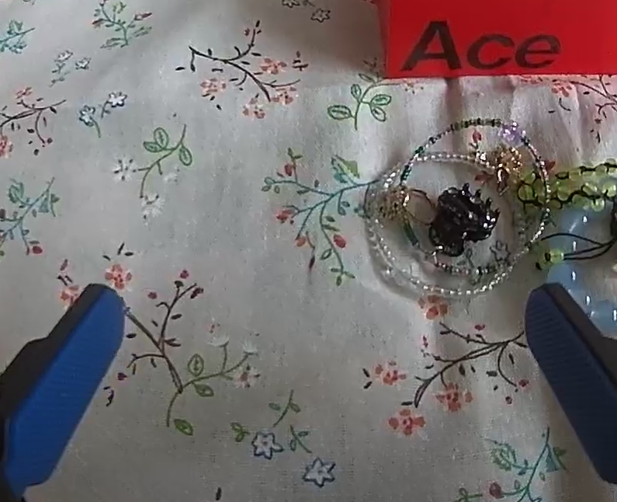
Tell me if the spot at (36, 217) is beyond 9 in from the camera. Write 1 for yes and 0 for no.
0
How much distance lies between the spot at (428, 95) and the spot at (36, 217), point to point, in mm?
176 mm
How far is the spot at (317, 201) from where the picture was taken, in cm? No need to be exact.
18 cm
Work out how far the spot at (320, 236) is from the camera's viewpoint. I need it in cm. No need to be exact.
17 cm
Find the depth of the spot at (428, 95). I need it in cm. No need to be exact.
19 cm
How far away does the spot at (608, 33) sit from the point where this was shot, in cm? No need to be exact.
16 cm
